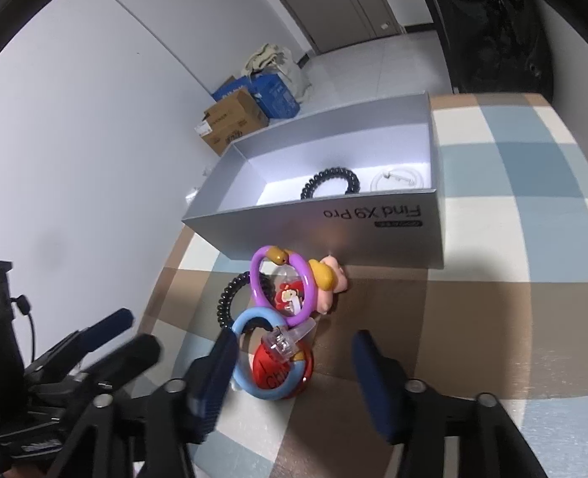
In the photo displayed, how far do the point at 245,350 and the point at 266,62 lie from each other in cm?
146.3

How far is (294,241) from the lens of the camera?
16.1 cm

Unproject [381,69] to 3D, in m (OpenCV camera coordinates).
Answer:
(0.524, -1.050, 1.273)

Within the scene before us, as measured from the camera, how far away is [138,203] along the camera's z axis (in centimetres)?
92.0

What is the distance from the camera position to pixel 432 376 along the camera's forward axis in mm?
100

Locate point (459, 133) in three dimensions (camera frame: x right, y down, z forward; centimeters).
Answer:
(14.2, -9.7, 17.8)

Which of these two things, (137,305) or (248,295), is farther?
(137,305)

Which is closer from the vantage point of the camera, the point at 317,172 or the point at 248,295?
the point at 248,295

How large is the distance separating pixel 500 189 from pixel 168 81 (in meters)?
1.353

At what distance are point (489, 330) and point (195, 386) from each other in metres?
0.133

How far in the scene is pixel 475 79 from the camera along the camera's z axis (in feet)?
0.984

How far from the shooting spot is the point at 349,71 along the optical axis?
1.465 m

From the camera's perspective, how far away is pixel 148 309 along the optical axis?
266 mm

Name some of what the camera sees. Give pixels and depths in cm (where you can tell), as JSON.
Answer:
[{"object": "glossy red badge", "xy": [277, 373], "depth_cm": 13.8}, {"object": "clear plastic clip", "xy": [287, 339]}, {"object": "silver box", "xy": [319, 232], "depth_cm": 14.4}, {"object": "checked tablecloth", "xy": [521, 312]}, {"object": "purple ring", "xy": [283, 289]}, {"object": "white round pin badge", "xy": [399, 180], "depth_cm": 18.1}]

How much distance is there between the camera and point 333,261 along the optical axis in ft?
0.482

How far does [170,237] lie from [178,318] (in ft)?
3.051

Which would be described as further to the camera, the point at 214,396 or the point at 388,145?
the point at 388,145

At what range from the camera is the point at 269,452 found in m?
0.113
